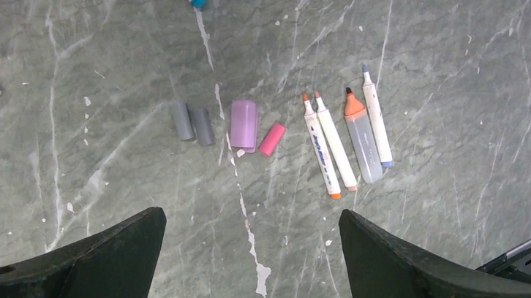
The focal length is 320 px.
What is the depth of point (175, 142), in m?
0.267
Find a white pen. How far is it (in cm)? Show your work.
Pixel: (369, 90)
Edges: (363, 65), (388, 166)
Apparent size = √((388 − 363)² + (166 − 65)²) = 104 px
Physical size ≈ 11.2 cm
Distance from the camera = focal length × physical size ÷ apparent size = 320 × 11.2 ÷ 104 = 34.5 cm
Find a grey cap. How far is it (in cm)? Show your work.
Pixel: (200, 115)
Edges: (197, 109), (208, 145)
Apparent size = √((208 − 197)² + (145 − 109)²) = 38 px
Physical size ≈ 3.1 cm
Distance from the camera = focal length × physical size ÷ apparent size = 320 × 3.1 ÷ 38 = 26.1 cm
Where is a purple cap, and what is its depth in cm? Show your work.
Pixel: (245, 123)
Edges: (243, 148), (245, 100)
Apparent size = √((245 − 243)² + (148 − 100)²) = 48 px
Physical size ≈ 4.0 cm
Distance from the camera = focal length × physical size ÷ apparent size = 320 × 4.0 ÷ 48 = 26.7 cm
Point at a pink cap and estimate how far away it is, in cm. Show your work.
Pixel: (275, 135)
Edges: (263, 153), (281, 125)
Apparent size = √((281 − 263)² + (153 − 125)²) = 33 px
Physical size ≈ 3.1 cm
Distance from the camera = focal length × physical size ÷ apparent size = 320 × 3.1 ÷ 33 = 30.1 cm
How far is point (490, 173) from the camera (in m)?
0.436
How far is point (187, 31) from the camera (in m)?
0.256
